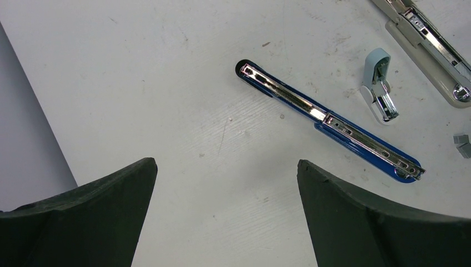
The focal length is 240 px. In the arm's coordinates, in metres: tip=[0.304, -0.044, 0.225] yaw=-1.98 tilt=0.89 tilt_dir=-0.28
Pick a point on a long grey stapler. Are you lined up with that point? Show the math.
Long grey stapler: at (444, 66)
Going straight down, the gripper lands at: (254, 146)
Error right in the image ≈ 0.241 m
Error up in the image ≈ 0.107 m
Image right, in the arm's axes = (cos(yaw), sin(yaw)) = (cos(-1.98), sin(-1.98)) = (-0.398, -0.917)
Image up, in the arm's axes = (-sin(yaw), cos(yaw)) = (0.917, -0.398)
Move = error right * image right + error up * image up = 0.241 * (-0.398, -0.917) + 0.107 * (0.917, -0.398) = (0.002, -0.264) m
Target = tip + move = (0.304, -0.044) + (0.002, -0.264) = (0.306, -0.308) m
Distance to move = sqrt(0.002^2 + (-0.264)^2) = 0.264 m
Lined up (within 0.02 m)? 0.264 >= 0.02, so no
